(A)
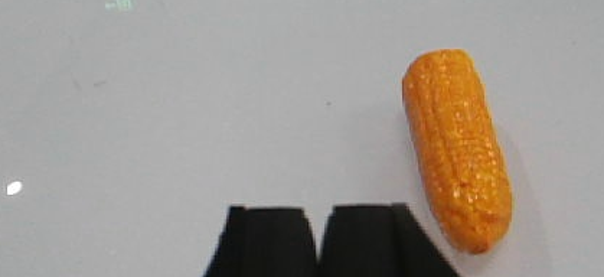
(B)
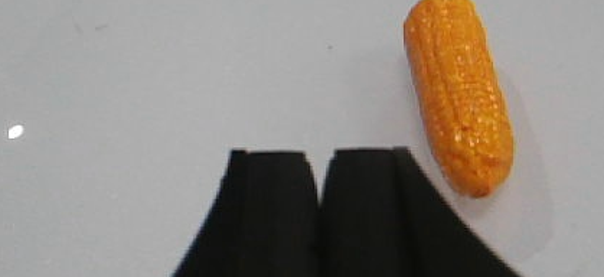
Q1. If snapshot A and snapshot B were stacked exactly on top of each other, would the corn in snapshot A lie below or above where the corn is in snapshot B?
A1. below

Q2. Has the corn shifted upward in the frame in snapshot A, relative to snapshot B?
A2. no

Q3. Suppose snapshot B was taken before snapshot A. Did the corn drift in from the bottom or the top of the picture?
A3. the top

